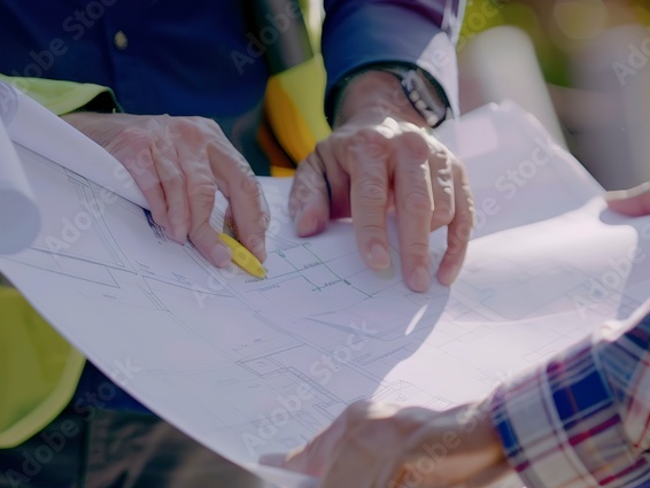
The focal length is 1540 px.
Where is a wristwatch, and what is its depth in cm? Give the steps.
Pixel: (422, 93)
Edges: (395, 64), (445, 119)
Size in pixels = √((445 - 395)² + (119 - 64)²) = 74 px
True size ≈ 5.5 cm
Depth = focal length × true size / size in pixels = 1540 × 5.5 / 74 = 114.5 cm
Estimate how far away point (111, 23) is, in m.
1.078
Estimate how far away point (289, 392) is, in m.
0.871
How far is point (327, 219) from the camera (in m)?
1.074
